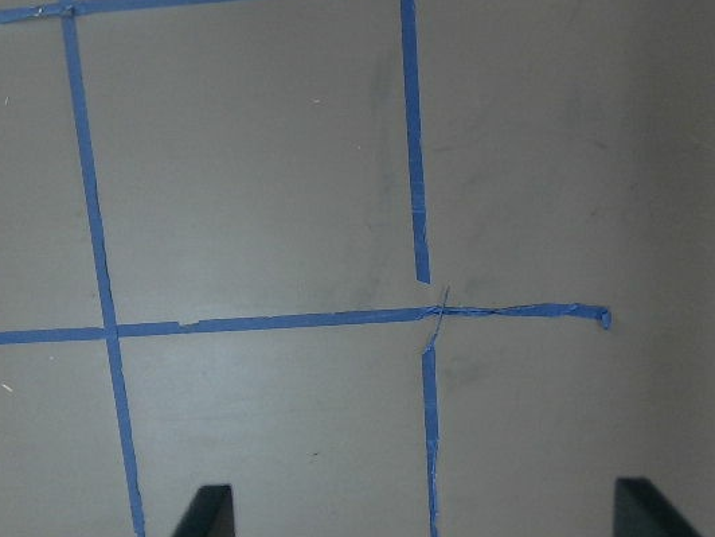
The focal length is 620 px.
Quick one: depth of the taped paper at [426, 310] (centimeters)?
46.4 cm or so.

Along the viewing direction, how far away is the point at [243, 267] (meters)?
Maybe 0.470 m.

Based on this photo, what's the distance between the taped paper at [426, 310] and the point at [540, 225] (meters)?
Approximately 0.103 m.

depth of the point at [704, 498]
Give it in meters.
The camera is 0.473 m from the point at [704, 498].

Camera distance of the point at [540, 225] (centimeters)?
Looks like 44.6 cm.

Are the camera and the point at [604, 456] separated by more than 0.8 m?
Nope

